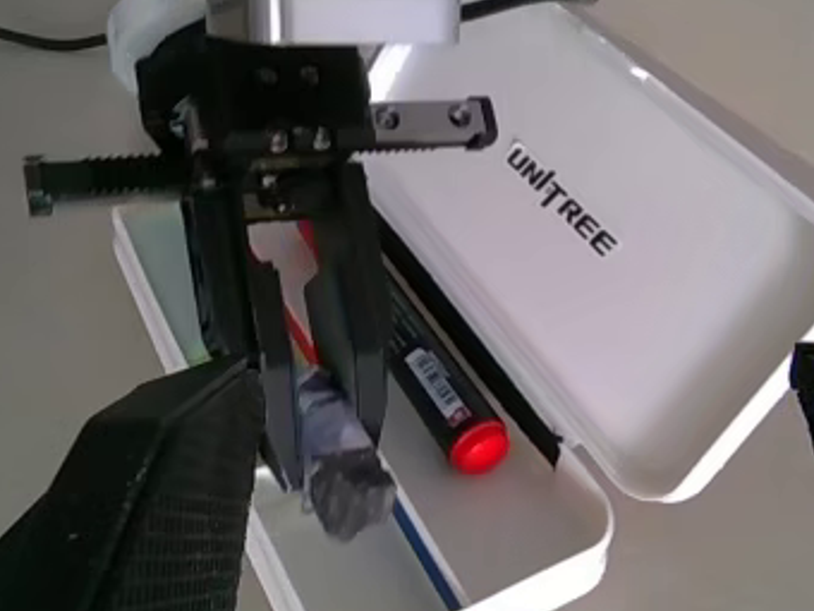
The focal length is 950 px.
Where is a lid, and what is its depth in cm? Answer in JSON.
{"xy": [645, 276], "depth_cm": 26.3}
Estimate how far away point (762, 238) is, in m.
0.240
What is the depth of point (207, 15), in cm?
20.4
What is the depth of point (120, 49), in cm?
22.9
